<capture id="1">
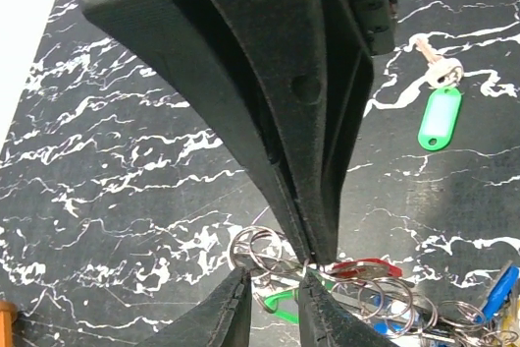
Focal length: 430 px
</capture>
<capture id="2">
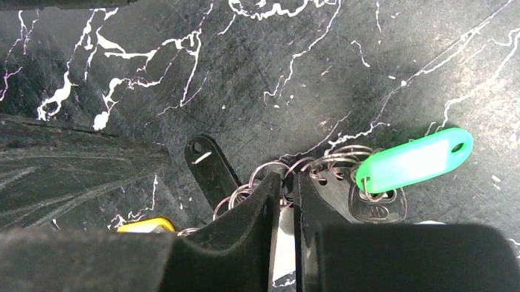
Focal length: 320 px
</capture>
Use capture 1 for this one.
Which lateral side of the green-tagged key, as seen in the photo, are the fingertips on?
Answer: Left.
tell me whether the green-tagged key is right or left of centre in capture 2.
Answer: Right.
